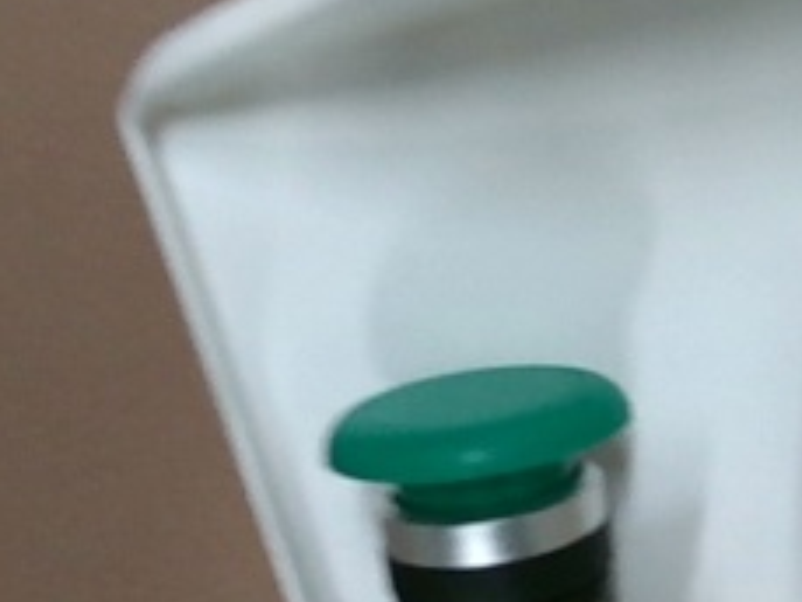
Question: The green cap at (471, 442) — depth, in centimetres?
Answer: About 16.4 cm.

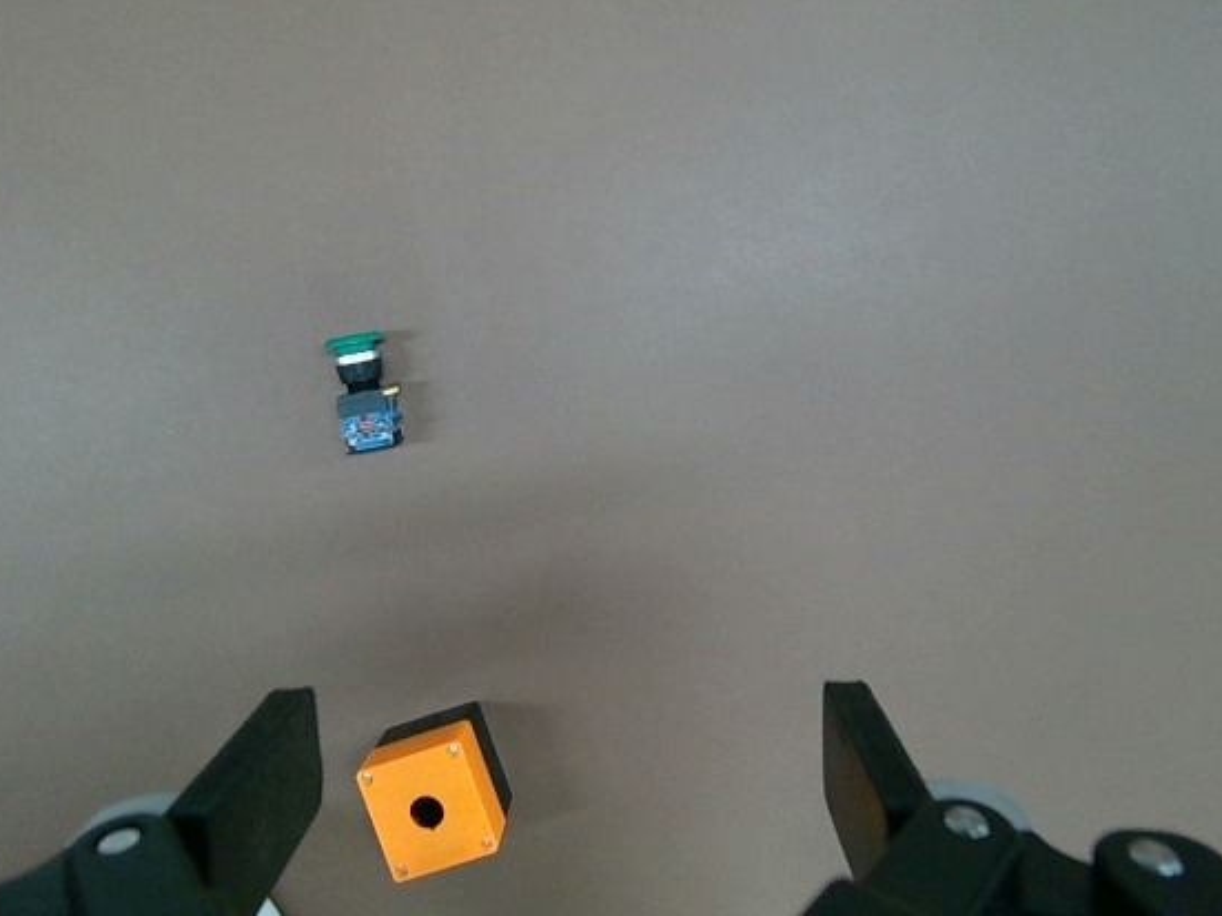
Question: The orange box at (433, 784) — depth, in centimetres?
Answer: About 54.1 cm.

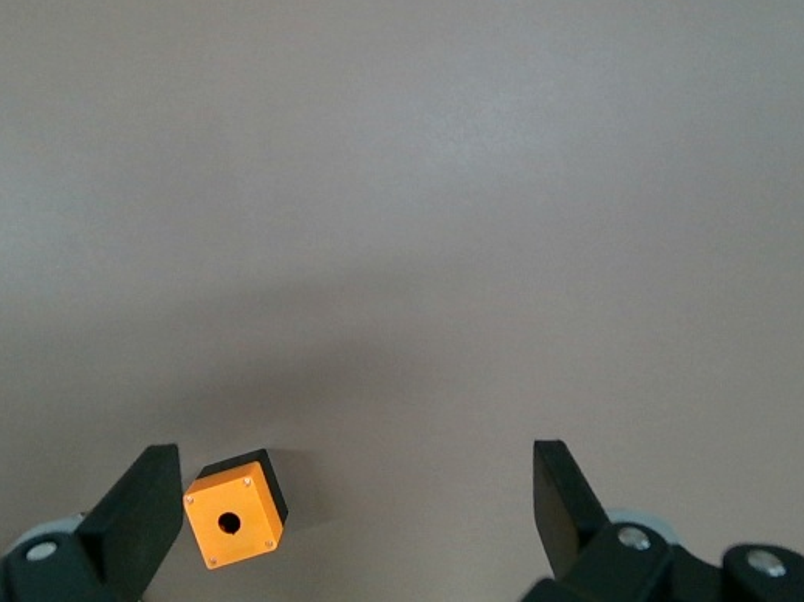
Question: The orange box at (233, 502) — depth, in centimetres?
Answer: About 56.6 cm.

